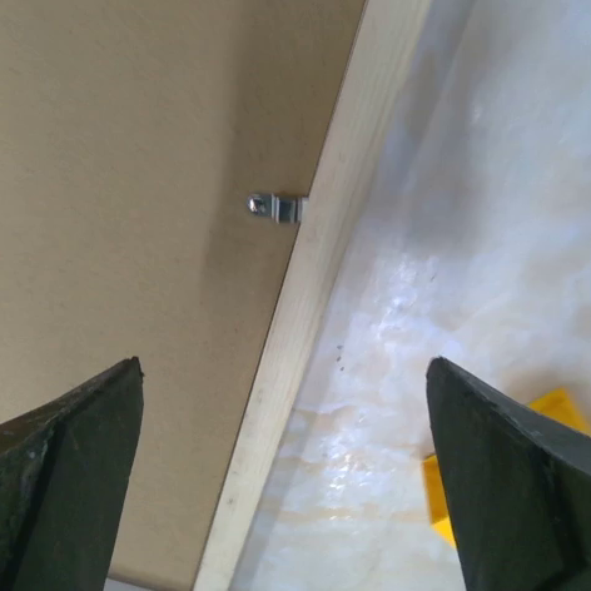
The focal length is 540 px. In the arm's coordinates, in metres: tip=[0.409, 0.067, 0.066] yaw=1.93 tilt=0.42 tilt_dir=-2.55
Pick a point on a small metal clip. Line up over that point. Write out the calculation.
Small metal clip: at (278, 208)
Going straight down, the gripper lands at: (301, 292)
Gap right in the picture ~ -0.007 m
Gap up in the picture ~ 0.032 m
Picture right, in the arm's axes = (cos(yaw), sin(yaw)) = (cos(1.93), sin(1.93)) = (-0.352, 0.936)
Picture up, in the arm's axes = (-sin(yaw), cos(yaw)) = (-0.936, -0.352)
Move = gap right * picture right + gap up * picture up = -0.007 * (-0.352, 0.936) + 0.032 * (-0.936, -0.352) = (-0.027, -0.018) m
Target = tip + move = (0.409, 0.067) + (-0.027, -0.018) = (0.382, 0.049) m
Length of the move = sqrt((-0.027)**2 + (-0.018)**2) = 0.032 m
Lined up before the move (within 0.02 m)? 0.032 >= 0.02, so no
